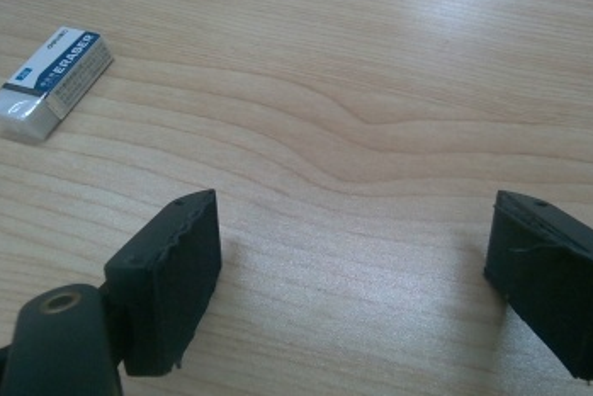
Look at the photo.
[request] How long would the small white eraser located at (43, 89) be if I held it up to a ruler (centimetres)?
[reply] approximately 4.5 centimeters
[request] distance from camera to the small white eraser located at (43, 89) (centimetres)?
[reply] approximately 12.2 centimeters
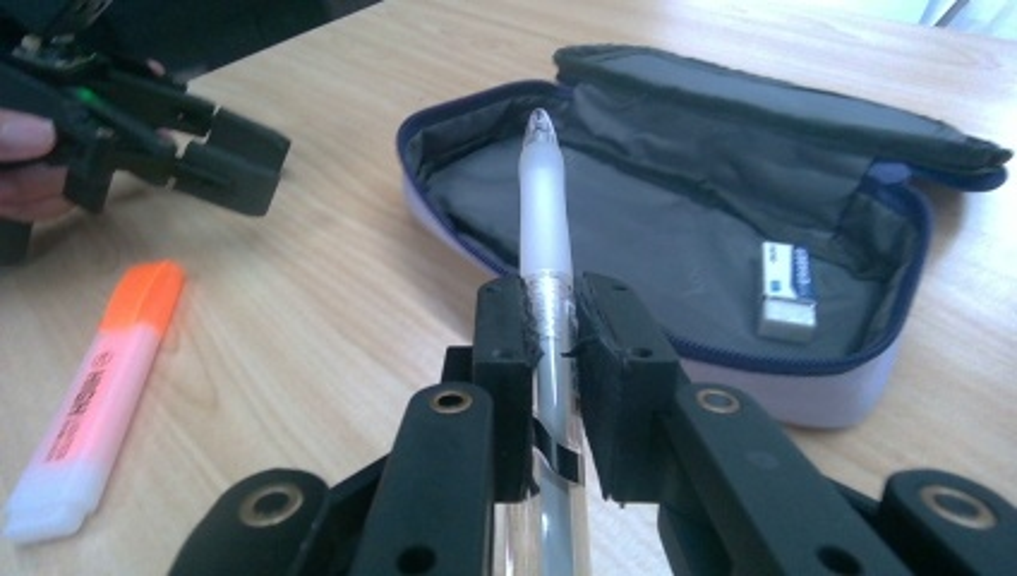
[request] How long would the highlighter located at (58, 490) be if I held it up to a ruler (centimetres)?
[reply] approximately 11.9 centimeters
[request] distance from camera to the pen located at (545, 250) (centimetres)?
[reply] approximately 10.2 centimeters
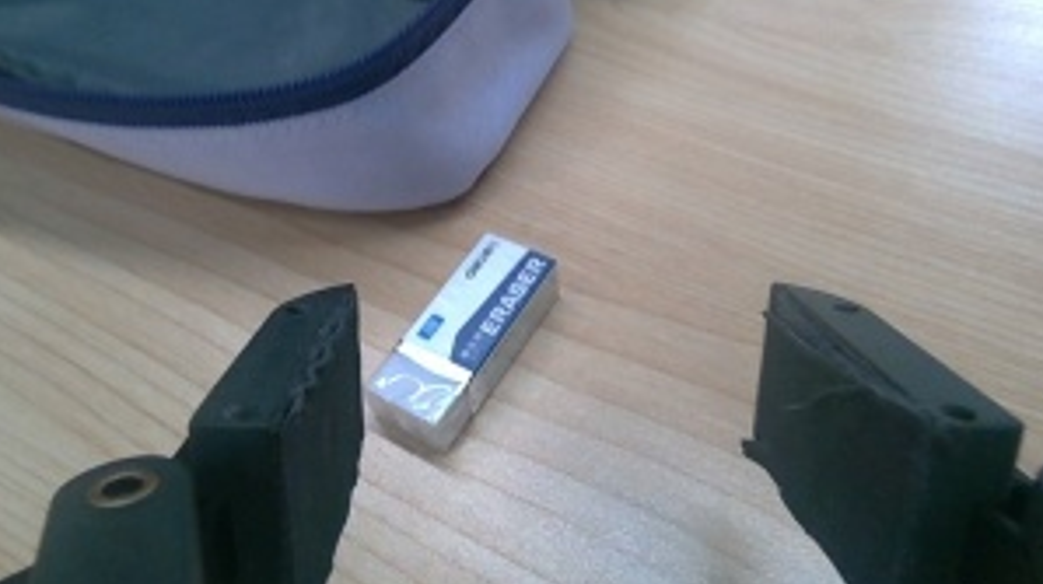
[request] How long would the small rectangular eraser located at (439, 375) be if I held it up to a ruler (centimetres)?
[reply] approximately 4.6 centimeters
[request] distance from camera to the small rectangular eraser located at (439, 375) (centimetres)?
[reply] approximately 14.0 centimeters
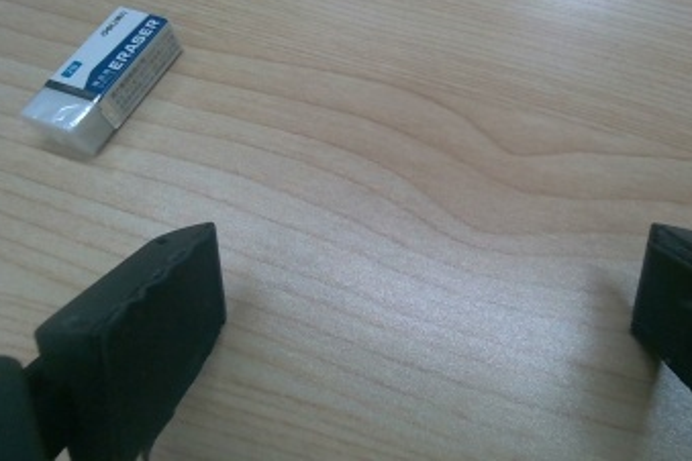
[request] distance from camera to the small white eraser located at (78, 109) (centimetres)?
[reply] approximately 11.1 centimeters
